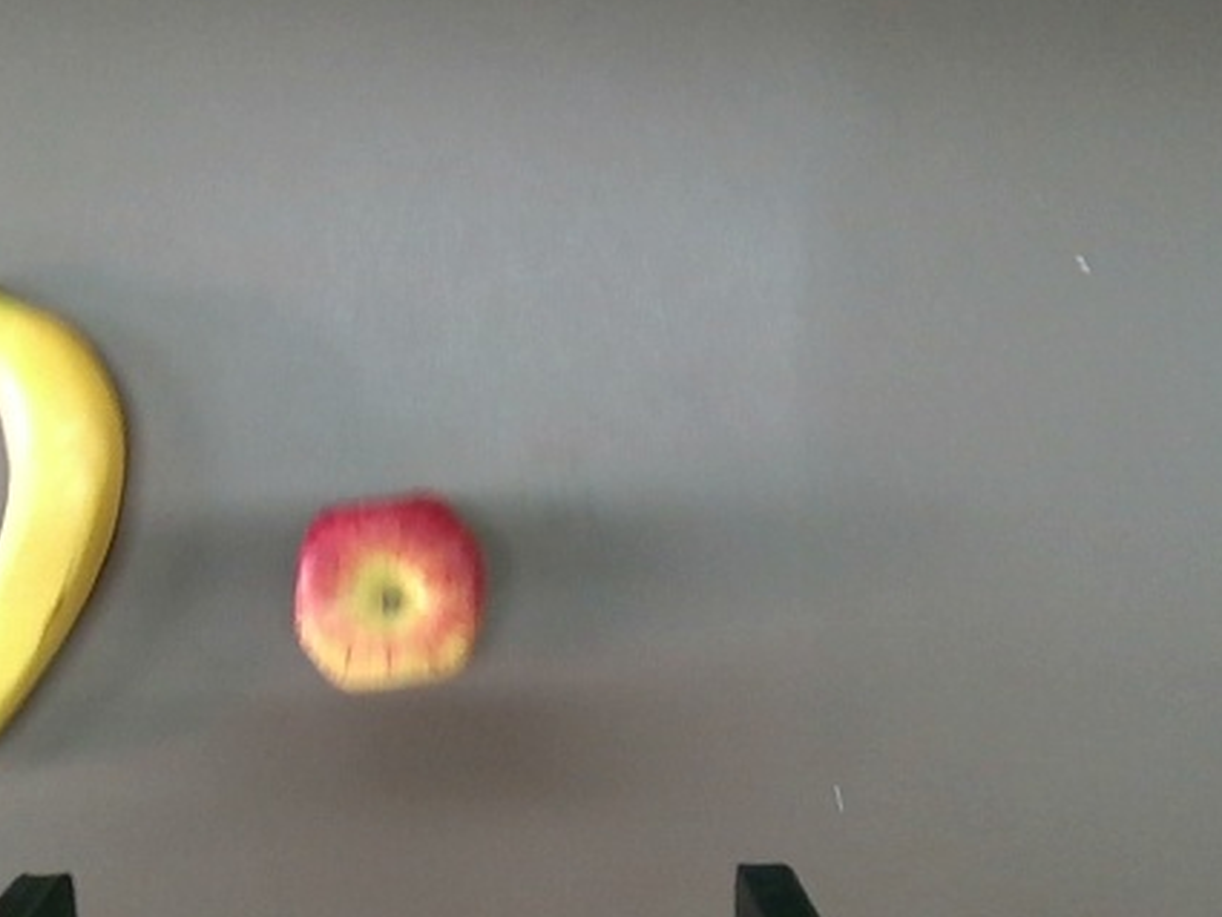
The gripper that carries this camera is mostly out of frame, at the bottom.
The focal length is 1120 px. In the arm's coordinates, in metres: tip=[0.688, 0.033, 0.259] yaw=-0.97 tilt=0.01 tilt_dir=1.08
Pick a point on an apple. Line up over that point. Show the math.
Apple: pixel (389, 567)
Where the gripper would land: (456, 605)
Gap right in the picture ≈ -0.022 m
Gap up in the picture ≈ 0.014 m
Picture right, in the arm's axes = (cos(yaw), sin(yaw)) = (cos(-0.97), sin(-0.97)) = (0.565, -0.825)
Picture up, in the arm's axes = (-sin(yaw), cos(yaw)) = (0.825, 0.565)
Move = gap right × picture right + gap up × picture up = -0.022 × (0.565, -0.825) + 0.014 × (0.825, 0.565) = (-0.001, 0.026) m
New position = tip + move = (0.688, 0.033) + (-0.001, 0.026) = (0.687, 0.059) m
Distance to move = √((-0.001)² + 0.026²) = 0.026 m
Already lined up (within 0.02 m)? 0.026 ≥ 0.02, so no
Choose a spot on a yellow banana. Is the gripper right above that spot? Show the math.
Yellow banana: pixel (44, 372)
Where the gripper would land: (456, 605)
Gap right in the picture ≈ -0.150 m
Gap up in the picture ≈ 0.082 m
Picture right, in the arm's axes = (cos(yaw), sin(yaw)) = (cos(-0.97), sin(-0.97)) = (0.565, -0.825)
Picture up, in the arm's axes = (-sin(yaw), cos(yaw)) = (0.825, 0.565)
Move = gap right × picture right + gap up × picture up = -0.150 × (0.565, -0.825) + 0.082 × (0.825, 0.565) = (-0.017, 0.170) m
New position = tip + move = (0.688, 0.033) + (-0.017, 0.170) = (0.671, 0.203) m
Distance to move = √((-0.017)² + 0.170²) = 0.171 m
Lined up (within 0.02 m)? 0.171 ≥ 0.02, so no
